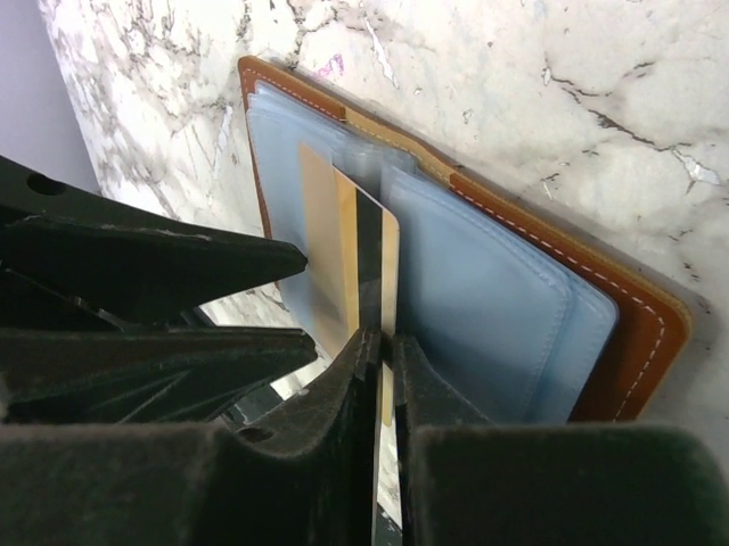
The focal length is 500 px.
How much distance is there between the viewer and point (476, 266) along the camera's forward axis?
0.107m

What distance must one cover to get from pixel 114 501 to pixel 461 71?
0.101 m

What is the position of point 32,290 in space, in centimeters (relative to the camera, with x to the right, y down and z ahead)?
(-10.6, 0.6, 16.7)

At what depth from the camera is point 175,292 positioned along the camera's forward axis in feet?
0.583

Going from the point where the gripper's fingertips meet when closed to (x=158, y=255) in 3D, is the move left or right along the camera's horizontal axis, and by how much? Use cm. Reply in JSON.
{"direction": "left", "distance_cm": 7.2}

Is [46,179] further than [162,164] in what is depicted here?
No

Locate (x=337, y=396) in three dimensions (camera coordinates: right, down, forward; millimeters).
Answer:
(-5, 23, 91)

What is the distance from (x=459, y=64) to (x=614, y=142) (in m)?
0.040

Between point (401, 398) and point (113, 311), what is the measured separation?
129 mm

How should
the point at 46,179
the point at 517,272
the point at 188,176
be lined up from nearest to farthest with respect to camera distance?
the point at 517,272 < the point at 46,179 < the point at 188,176

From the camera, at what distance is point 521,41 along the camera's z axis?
92 millimetres

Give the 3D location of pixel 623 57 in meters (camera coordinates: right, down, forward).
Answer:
(0.042, -0.035, 0.077)

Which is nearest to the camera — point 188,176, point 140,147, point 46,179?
point 46,179

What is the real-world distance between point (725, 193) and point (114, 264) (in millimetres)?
162

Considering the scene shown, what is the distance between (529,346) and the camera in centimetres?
10.2

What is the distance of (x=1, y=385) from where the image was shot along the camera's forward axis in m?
0.118

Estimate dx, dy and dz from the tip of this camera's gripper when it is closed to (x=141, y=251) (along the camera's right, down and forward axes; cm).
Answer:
(-7.6, -2.6, 1.1)

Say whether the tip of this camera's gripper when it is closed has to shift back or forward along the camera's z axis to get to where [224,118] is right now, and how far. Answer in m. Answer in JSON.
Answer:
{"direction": "forward", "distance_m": 0.076}

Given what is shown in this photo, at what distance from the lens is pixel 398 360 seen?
4.53 inches

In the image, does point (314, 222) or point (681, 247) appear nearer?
point (681, 247)

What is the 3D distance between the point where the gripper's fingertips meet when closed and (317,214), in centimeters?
4.5

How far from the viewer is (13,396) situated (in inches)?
4.89

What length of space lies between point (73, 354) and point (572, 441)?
0.129 metres

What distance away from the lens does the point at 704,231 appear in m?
0.075

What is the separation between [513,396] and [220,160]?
192 millimetres

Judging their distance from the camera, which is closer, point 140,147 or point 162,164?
point 162,164

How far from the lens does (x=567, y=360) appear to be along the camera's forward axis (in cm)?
9.4
